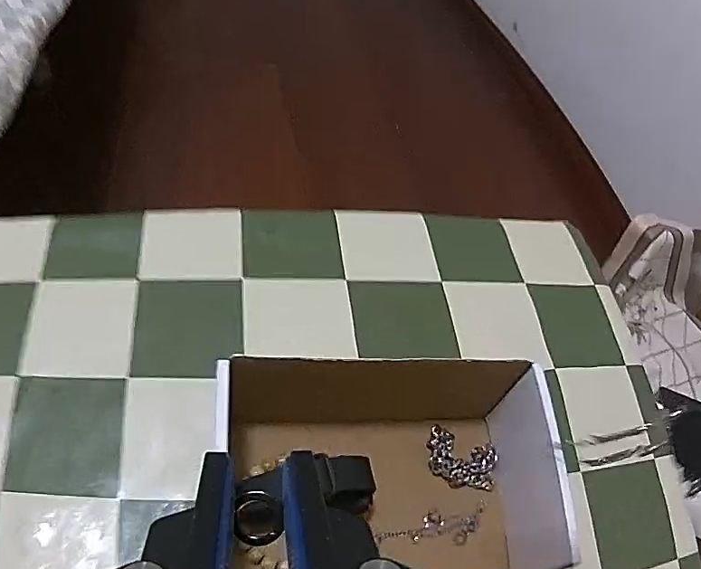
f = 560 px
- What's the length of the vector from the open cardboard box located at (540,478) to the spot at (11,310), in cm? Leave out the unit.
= 35.7
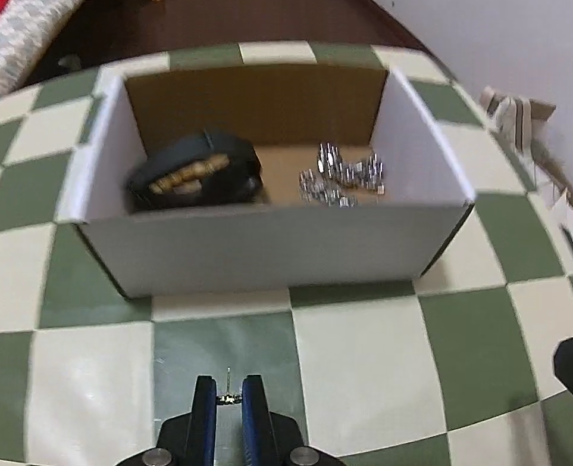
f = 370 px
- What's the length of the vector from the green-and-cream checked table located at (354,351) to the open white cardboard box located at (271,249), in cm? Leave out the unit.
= 7.0
